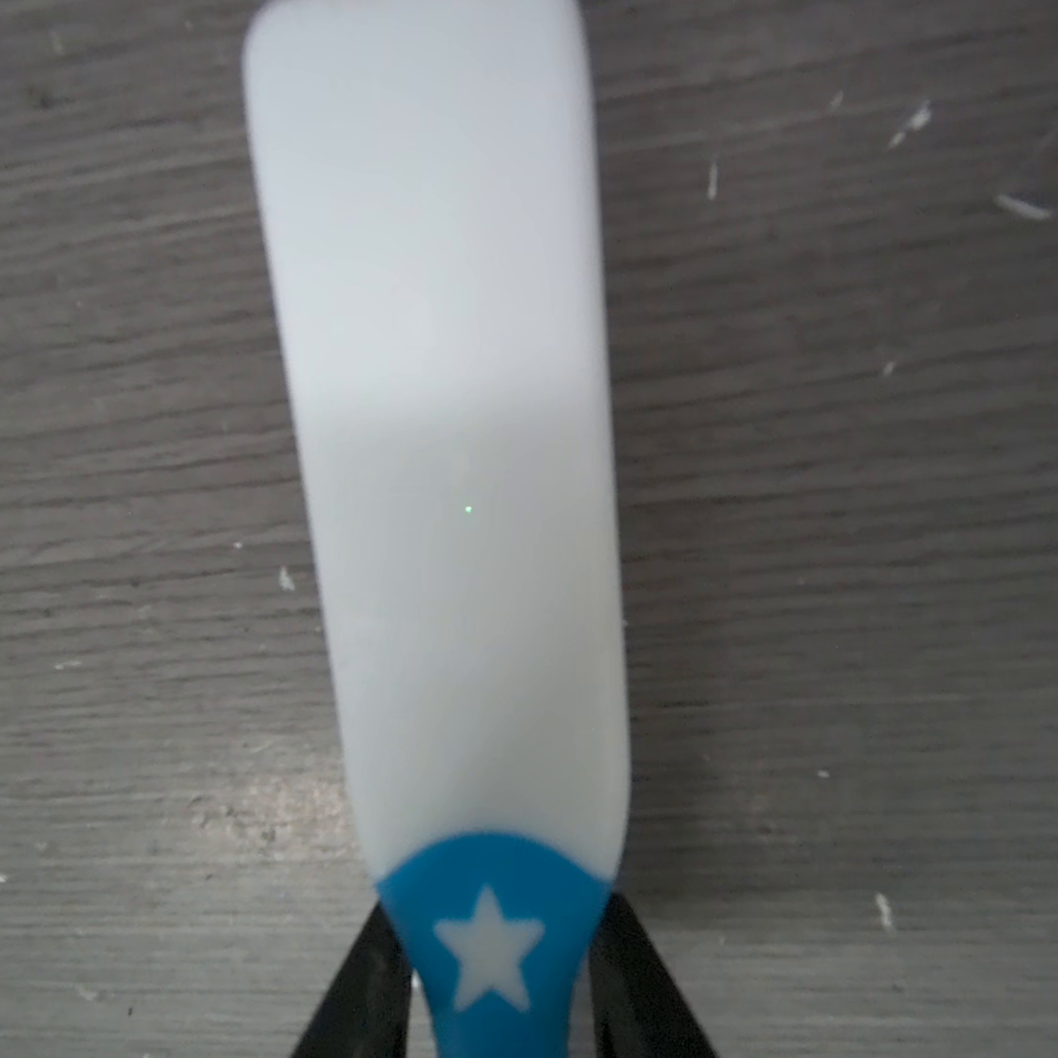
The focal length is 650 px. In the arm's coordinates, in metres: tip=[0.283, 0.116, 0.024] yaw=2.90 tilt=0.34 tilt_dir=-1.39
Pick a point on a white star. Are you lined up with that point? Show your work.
White star: pixel (490, 944)
Where the gripper would land: (515, 926)
Error right in the picture: about -0.001 m
Error up in the picture: about 0.011 m (as if seen from straight overhead; perspective puts the point's pixel below the landing spot)
Picture right, in the arm's axes = (cos(yaw), sin(yaw)) = (cos(2.90), sin(2.90)) = (-0.971, 0.239)
Picture up, in the arm's axes = (-sin(yaw), cos(yaw)) = (-0.239, -0.971)
Move = error right * picture right + error up * picture up = -0.001 * (-0.971, 0.239) + 0.011 * (-0.239, -0.971) = (-0.002, -0.011) m
Target = tip + move = (0.283, 0.116) + (-0.002, -0.011) = (0.281, 0.105) m
Distance to move = sqrt((-0.002)^2 + (-0.011)^2) = 0.011 m
Lined up (within 0.02 m)? 0.011 < 0.02, so yes
